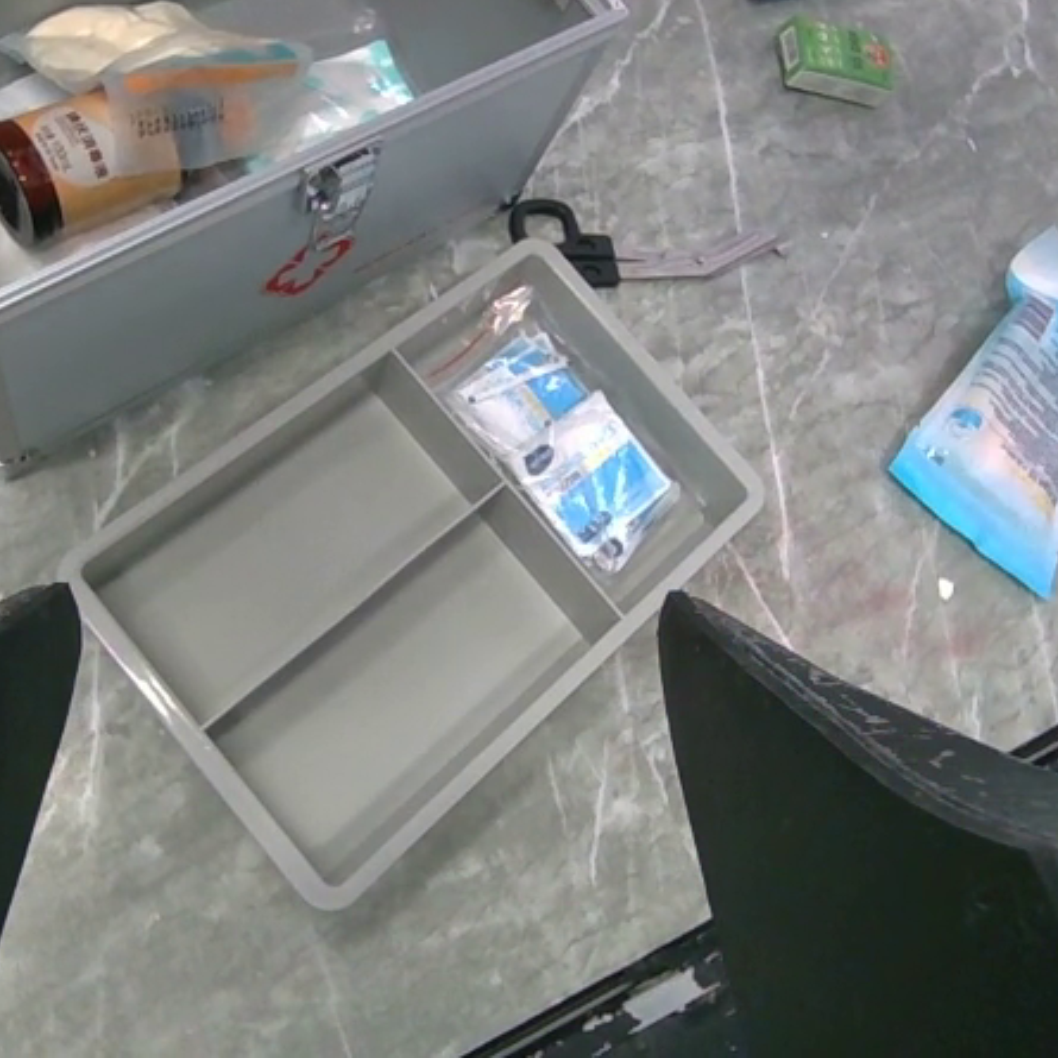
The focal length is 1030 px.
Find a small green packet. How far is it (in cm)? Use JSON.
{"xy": [833, 58], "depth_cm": 52.6}
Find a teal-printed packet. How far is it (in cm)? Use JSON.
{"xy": [1006, 445], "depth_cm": 47.8}
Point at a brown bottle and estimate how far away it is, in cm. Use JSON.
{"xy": [70, 172], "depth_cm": 35.4}
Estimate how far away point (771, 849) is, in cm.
10.5
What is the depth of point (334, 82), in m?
0.450
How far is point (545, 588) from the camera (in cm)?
40.4
